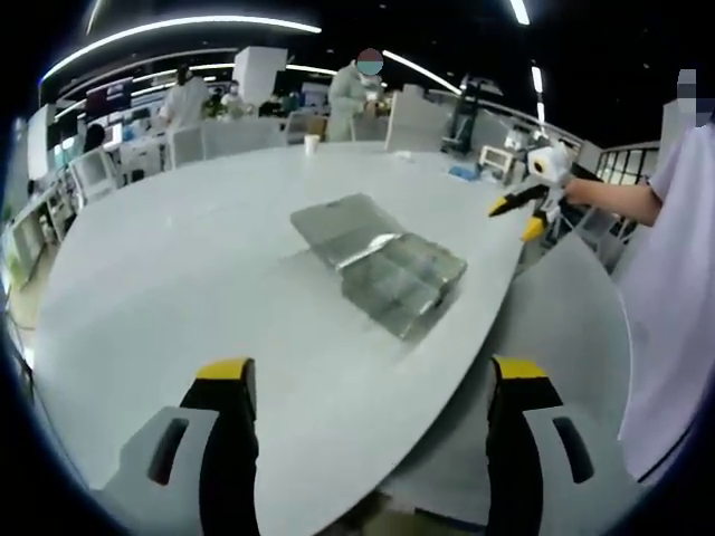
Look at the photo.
I want to know how far the point at column 418, row 151 is from the camera. Reply in plain English.
Answer: The camera is 154.2 centimeters from the point at column 418, row 151.
How far does the camera sit from the point at column 558, row 328? Reply in plain English.
Answer: 20.4 centimeters, roughly.
Which one is closer to the lens, the point at column 276, row 369 or the point at column 346, row 84, in this image? Reply in plain English.
Answer: The point at column 276, row 369.
Checking: how far is the point at column 486, row 120 from my camera right now? Reply in plain English.
Answer: 453.3 centimeters.
Need depth of the point at column 444, row 281 from the camera. Reply in plain English.
Answer: Roughly 31.5 centimeters from the viewpoint.
Tell me the distance between the camera and the point at column 355, row 338. Reply in plain English.
Answer: The camera is 27.8 centimeters from the point at column 355, row 338.
